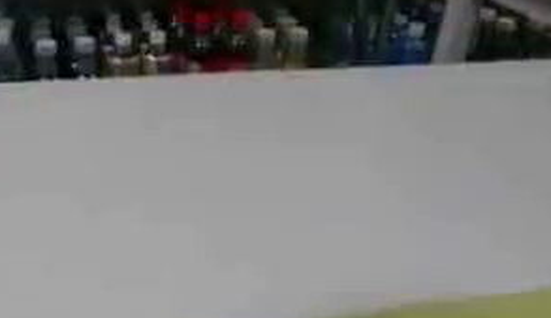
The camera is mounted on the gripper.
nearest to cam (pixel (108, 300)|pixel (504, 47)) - pixel (108, 300)
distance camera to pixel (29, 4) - 127 centimeters
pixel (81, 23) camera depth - 124 centimeters
